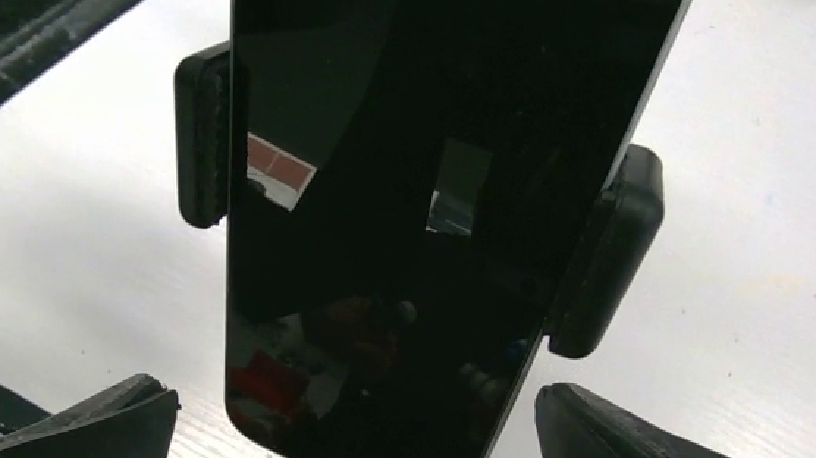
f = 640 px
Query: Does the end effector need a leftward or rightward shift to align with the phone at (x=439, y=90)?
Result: right
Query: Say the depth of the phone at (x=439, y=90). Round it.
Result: about 11 cm
